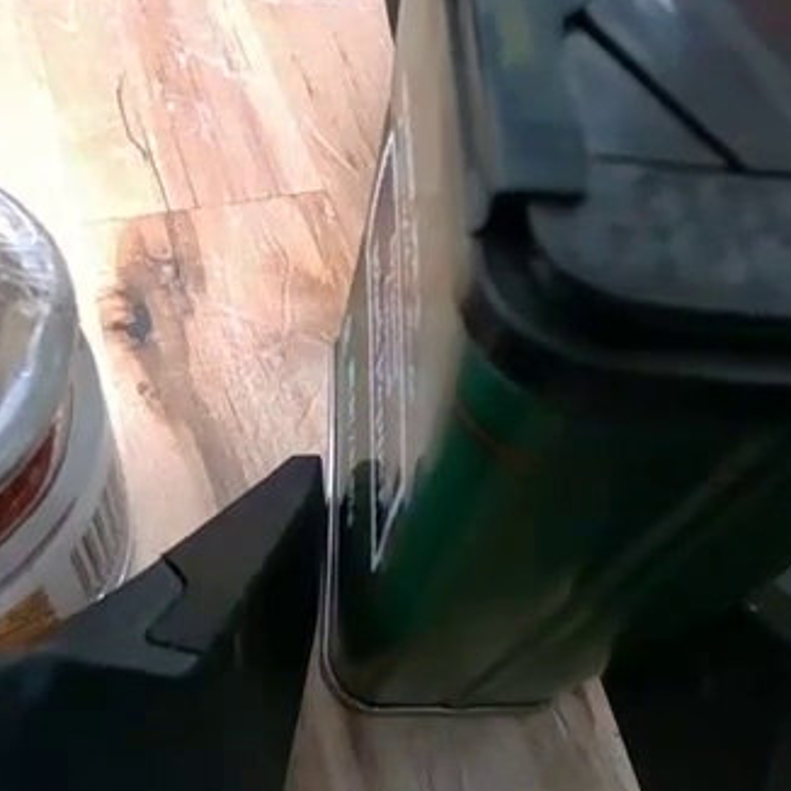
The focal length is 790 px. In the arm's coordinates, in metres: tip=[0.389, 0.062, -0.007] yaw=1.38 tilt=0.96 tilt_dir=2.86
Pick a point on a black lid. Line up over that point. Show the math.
Black lid: at (743, 251)
Where the gripper would land: (450, 505)
Offset right in the image ≈ -0.001 m
Offset up in the image ≈ -0.018 m (measured parallel to the ground, though from here the point appears above the landing spot)
Image right, in the arm's axes = (cos(yaw), sin(yaw)) = (cos(1.38), sin(1.38)) = (0.190, 0.982)
Image up, in the arm's axes = (-sin(yaw), cos(yaw)) = (-0.982, 0.190)
Move = offset right · image right + offset up · image up = -0.001 · (0.190, 0.982) + (-0.018) · (-0.982, 0.190) = (0.017, -0.004) m
Goal = tip + move = (0.389, 0.062) + (0.017, -0.004) = (0.406, 0.058) m
Distance to move = √(0.017² + (-0.004)²) = 0.017 m
Already lined up (within 0.02 m)? 0.017 < 0.02, so yes
